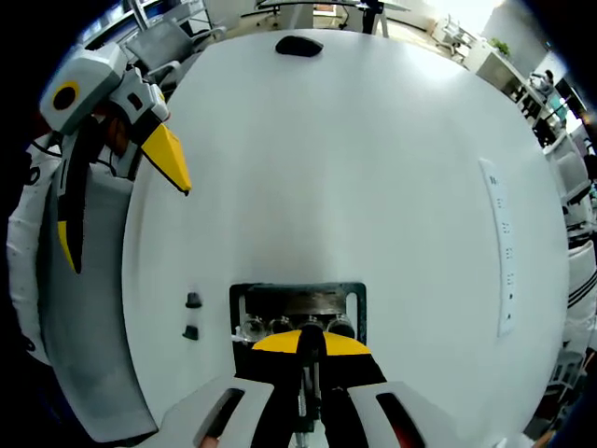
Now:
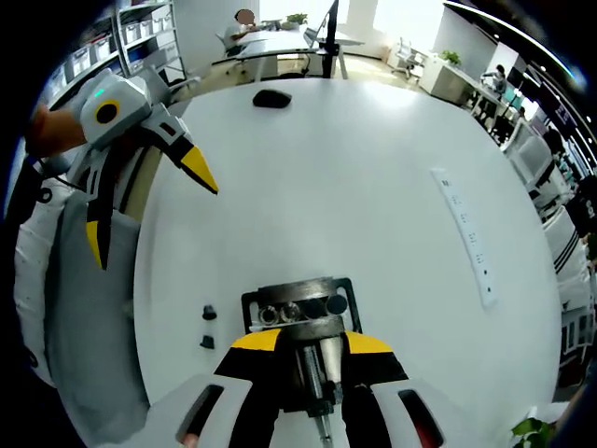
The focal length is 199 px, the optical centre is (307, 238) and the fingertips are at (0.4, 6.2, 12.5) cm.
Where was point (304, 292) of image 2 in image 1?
[304, 305]
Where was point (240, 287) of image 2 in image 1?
[230, 277]
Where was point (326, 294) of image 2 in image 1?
[333, 312]
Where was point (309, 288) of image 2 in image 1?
[312, 301]
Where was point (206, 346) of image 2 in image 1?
[188, 336]
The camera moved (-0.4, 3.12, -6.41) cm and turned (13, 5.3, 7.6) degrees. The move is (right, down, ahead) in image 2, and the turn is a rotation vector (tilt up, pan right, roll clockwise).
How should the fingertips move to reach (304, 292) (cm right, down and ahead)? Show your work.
Match in image 1: (304, 305)
Lens distortion: small
Without the rotation = (304, 305) rotated by (-13, -5.3, -7.6) degrees = (297, 362)
Shift in y = 362 - 292 = 70 px
Pixels from centre = 362 - 238 = 124 px
Depth = (focal length * move down - pixels from centre * move ahead) / shift = (199 * 3.12 - 124 * (-6.41)) / 70 = (620.88 - (-794.84)) / 70 = 1415.72 / 70 = 20.2 cm
Right of the camera: about -0.3 cm
Down from the camera: about 5.7 cm
From the fingertips = (right, down, depth) - fingertips = (-0.3, 5.7, 20.2) - (0.4, 6.2, 12.5) = (-0.7, -0.5, 7.7) cm
Would closing now pinch that exact spot? no
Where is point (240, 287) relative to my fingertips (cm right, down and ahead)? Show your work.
Match in image 1: (230, 277)
Lens distortion: small
Without the rotation = (230, 277) rotated by (-13, -5.3, -7.6) degrees = (210, 343)
Shift in y = 343 - 287 = 56 px
Pixels from centre = 343 - 238 = 105 px
Depth = (focal length * move down - pixels from centre * move ahead) / shift = (199 * 3.12 - 105 * (-6.41)) / 56 = (620.88 - (-673.05)) / 56 = 1293.93 / 56 = 23.1 cm
Right of the camera: about -8.3 cm
Down from the camera: about 6.1 cm
From the fingertips = (right, down, depth) - fingertips = (-8.3, 6.1, 23.1) - (0.4, 6.2, 12.5) = (-8.7, -0.1, 10.6) cm
Would closing now pinch that exact spot? no
